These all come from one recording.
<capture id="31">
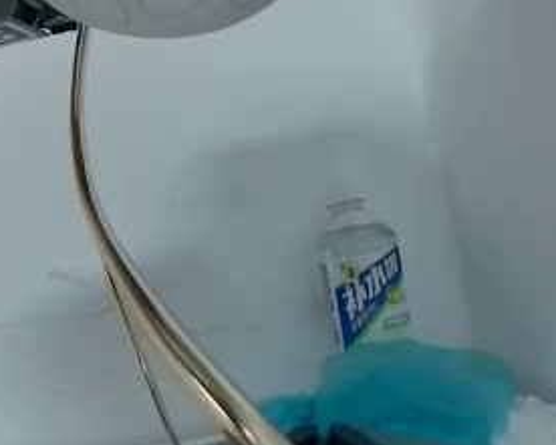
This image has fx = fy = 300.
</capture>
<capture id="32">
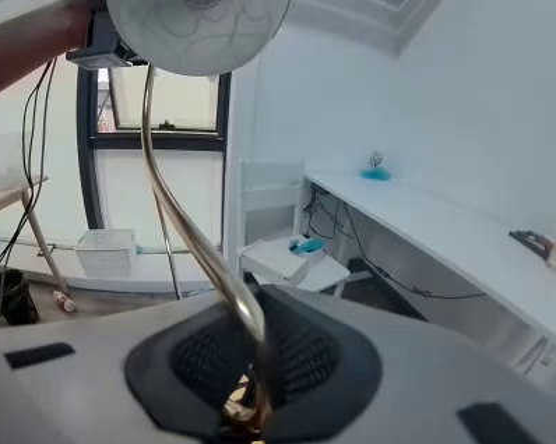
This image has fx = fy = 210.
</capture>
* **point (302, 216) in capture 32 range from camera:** 129 cm
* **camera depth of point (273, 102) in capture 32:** 97 cm
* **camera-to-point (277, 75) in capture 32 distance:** 92 cm
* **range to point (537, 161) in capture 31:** 16 cm
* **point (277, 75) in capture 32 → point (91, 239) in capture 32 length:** 151 cm
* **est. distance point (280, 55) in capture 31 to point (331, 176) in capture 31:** 14 cm
